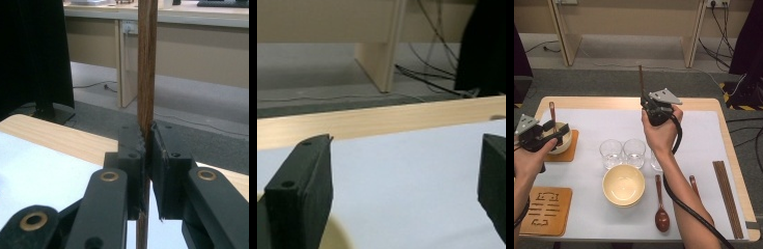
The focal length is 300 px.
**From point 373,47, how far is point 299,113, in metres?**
Approx. 0.68 metres.

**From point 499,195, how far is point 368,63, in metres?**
Approx. 2.04 metres.

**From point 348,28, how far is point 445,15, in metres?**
Approx. 0.57 metres.

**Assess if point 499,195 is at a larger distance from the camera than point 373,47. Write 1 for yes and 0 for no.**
0

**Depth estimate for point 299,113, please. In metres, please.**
Approx. 1.62 metres.

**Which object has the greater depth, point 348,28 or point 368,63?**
Point 368,63.

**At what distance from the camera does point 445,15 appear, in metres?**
Approx. 1.75 metres.

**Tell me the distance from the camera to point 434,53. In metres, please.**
Approx. 2.40 metres.

